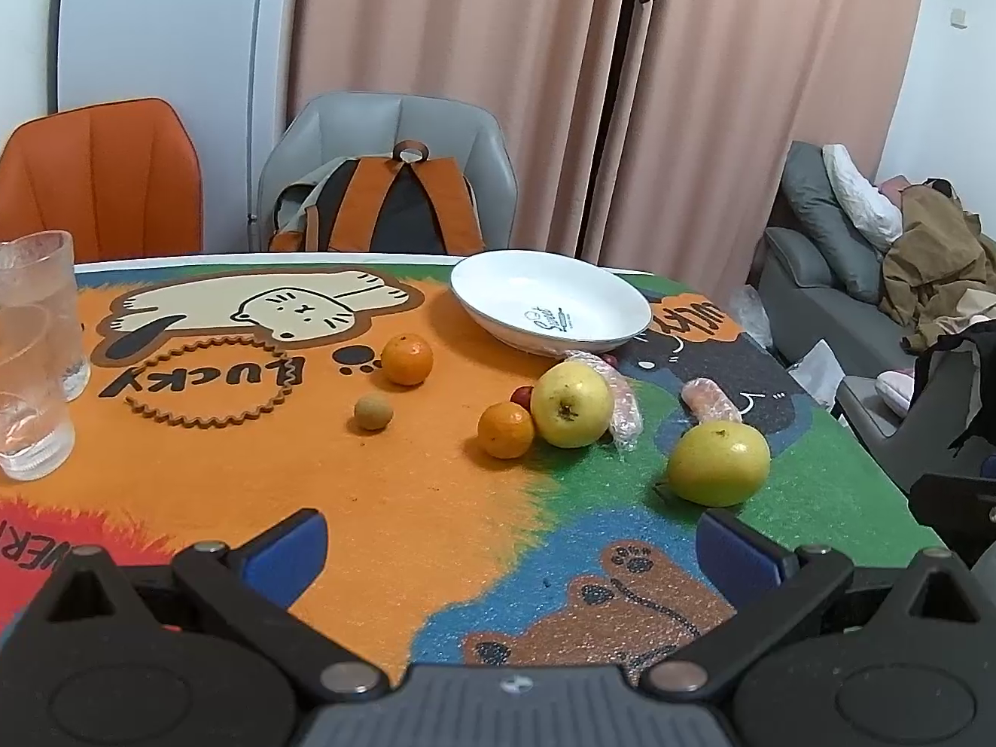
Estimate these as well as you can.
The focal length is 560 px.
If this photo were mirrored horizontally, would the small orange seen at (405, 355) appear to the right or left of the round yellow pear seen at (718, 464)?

Right

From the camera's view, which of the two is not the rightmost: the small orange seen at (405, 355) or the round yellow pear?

The small orange

